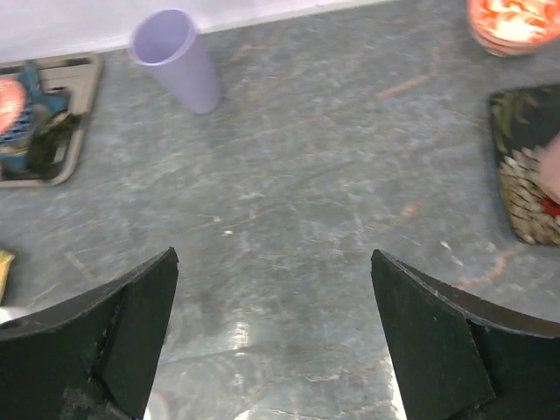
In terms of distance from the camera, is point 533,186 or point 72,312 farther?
point 533,186

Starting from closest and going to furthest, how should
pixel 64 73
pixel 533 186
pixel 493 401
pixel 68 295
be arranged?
pixel 493 401, pixel 533 186, pixel 68 295, pixel 64 73

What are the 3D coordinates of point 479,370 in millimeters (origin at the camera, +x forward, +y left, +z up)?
(70, -42, -33)

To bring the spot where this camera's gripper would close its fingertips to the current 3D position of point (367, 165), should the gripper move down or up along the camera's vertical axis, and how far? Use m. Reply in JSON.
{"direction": "up", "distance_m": 0.079}

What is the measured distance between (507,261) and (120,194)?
51.7cm

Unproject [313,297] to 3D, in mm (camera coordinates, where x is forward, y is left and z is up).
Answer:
(408, -42, -103)

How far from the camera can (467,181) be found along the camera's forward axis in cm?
40.8

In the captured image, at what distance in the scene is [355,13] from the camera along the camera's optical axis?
20.46 inches

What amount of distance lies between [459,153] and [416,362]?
38.5cm

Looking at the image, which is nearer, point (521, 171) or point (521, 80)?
point (521, 171)

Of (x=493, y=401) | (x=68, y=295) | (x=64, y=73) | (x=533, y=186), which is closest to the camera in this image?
(x=493, y=401)

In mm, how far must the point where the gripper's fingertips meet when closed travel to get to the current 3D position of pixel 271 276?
283

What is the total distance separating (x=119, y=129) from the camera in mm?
553

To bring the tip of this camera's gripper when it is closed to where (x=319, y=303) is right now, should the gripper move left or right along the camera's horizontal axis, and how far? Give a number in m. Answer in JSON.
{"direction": "right", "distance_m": 0.051}

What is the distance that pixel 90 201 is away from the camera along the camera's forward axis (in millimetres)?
523

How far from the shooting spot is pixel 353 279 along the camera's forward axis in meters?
0.404

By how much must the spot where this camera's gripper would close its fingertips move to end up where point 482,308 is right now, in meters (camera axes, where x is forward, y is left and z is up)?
(-0.065, -0.053, -0.003)

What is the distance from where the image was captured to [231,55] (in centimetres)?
54.8

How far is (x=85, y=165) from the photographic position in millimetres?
546

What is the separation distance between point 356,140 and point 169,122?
28.9cm

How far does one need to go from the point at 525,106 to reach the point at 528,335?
44.8 cm

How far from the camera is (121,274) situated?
0.473m

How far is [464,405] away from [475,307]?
23 millimetres

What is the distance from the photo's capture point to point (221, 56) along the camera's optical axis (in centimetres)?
55.2

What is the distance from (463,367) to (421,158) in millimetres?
392

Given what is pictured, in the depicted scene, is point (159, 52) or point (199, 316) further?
point (159, 52)

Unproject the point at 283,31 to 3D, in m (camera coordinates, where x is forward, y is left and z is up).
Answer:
(0.540, -0.009, 0.284)
